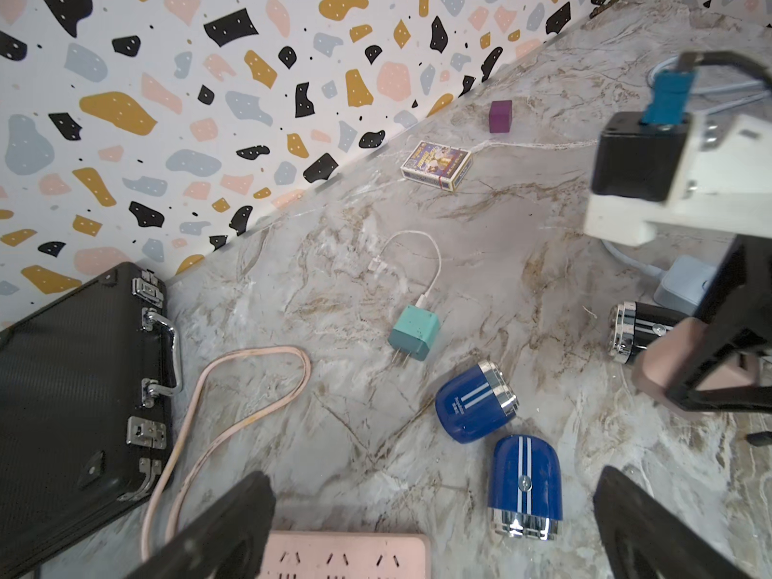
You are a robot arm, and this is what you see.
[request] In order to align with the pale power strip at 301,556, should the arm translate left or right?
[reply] left
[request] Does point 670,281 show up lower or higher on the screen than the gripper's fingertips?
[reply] higher
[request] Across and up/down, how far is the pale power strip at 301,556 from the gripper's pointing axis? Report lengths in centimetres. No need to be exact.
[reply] left 11 / down 20
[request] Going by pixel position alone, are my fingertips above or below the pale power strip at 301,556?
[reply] above
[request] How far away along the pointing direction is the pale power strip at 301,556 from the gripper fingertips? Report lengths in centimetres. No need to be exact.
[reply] 9
